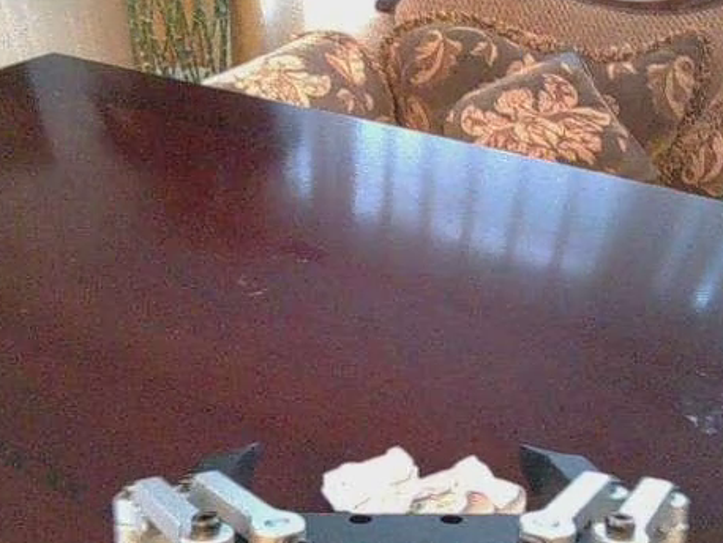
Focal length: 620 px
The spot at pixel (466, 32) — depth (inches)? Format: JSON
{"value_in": 56.3}
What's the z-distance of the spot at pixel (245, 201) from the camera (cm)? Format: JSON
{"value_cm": 39.0}
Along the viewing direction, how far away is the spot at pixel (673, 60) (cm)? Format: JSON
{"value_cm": 129.8}
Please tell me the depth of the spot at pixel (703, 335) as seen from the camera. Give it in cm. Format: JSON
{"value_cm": 29.5}
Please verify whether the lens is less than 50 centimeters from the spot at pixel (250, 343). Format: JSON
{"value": true}
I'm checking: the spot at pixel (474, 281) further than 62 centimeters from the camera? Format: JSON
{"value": false}
